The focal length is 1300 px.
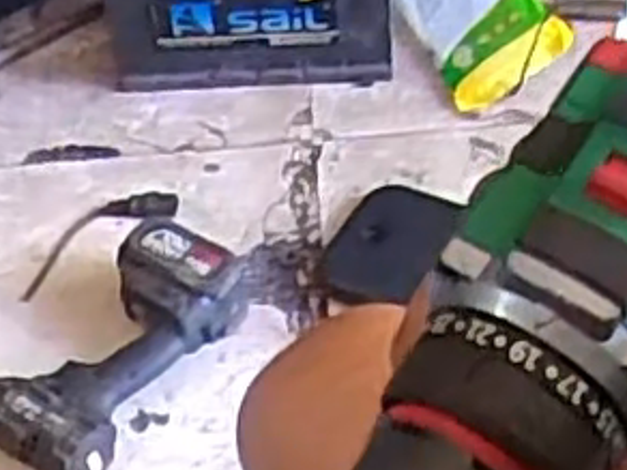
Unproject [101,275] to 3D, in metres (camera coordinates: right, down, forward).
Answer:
(-0.196, 0.038, 1.210)

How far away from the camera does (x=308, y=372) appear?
0.595m

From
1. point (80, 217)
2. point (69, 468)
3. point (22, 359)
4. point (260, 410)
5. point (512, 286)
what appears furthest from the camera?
point (80, 217)

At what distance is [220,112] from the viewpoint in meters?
1.380

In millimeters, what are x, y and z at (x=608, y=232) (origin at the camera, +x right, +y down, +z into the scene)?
(59, 0, 257)

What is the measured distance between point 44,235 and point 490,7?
0.523m

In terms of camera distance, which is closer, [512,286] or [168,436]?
[512,286]

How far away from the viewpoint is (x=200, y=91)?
1.389m

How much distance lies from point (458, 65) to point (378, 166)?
163 millimetres

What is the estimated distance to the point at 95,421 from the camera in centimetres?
106.4

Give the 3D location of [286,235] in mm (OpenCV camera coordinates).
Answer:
(-26, 0, 1255)

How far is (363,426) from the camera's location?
585 millimetres

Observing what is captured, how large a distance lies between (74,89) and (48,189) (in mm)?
141

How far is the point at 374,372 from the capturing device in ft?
1.931

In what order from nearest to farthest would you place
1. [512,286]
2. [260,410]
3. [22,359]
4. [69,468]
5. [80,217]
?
1. [512,286]
2. [260,410]
3. [69,468]
4. [22,359]
5. [80,217]

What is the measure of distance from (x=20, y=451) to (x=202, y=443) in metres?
0.149

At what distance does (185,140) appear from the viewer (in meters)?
1.341

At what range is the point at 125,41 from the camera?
1361 millimetres

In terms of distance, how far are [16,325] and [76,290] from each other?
2.46 inches

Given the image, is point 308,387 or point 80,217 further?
point 80,217

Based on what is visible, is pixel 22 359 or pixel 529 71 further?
pixel 529 71

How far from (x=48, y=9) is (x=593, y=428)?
1294 mm

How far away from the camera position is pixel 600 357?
0.829 feet
